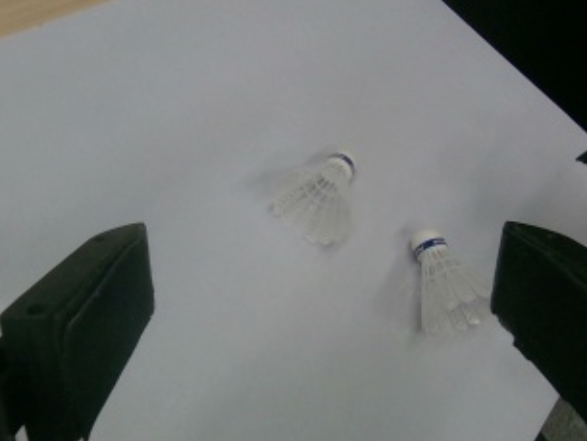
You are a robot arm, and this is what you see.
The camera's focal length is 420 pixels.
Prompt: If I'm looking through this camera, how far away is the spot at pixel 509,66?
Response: 18.9 in

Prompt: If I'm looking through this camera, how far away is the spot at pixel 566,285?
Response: 3.0 in

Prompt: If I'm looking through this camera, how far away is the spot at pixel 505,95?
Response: 18.1 in

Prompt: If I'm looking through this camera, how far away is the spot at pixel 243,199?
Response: 12.9 in

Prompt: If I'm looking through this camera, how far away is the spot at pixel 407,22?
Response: 18.2 in

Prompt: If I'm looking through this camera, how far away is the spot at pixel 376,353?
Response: 12.1 in

